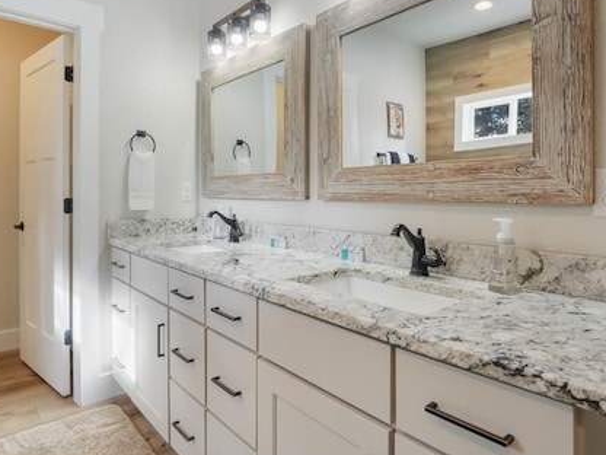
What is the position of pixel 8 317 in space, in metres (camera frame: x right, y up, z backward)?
(-2.17, -0.65, -2.88)

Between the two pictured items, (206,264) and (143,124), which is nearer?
(206,264)

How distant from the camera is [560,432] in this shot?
649mm

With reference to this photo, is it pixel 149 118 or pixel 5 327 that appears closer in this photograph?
pixel 149 118

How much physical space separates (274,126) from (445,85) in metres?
0.91

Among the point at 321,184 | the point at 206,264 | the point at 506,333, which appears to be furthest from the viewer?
the point at 321,184

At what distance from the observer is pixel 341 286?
146 centimetres

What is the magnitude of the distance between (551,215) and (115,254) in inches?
79.2

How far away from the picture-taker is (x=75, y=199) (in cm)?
212

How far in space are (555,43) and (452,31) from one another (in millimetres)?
322

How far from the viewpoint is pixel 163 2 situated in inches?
92.8

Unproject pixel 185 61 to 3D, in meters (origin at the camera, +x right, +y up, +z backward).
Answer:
(-0.76, 1.07, -2.46)

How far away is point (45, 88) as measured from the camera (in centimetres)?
224

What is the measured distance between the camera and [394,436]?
86cm

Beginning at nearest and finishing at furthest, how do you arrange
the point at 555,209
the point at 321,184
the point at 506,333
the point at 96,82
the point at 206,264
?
the point at 506,333, the point at 555,209, the point at 206,264, the point at 321,184, the point at 96,82

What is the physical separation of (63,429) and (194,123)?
71.2 inches

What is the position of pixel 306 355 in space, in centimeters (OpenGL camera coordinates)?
(1, -32, -105)

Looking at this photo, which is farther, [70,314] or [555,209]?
[70,314]

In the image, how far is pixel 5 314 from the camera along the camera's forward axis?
2.86 meters

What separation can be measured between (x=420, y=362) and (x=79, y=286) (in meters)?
1.99

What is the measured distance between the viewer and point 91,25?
6.77ft

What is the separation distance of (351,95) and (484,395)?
1.20 meters

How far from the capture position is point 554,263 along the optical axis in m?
1.13
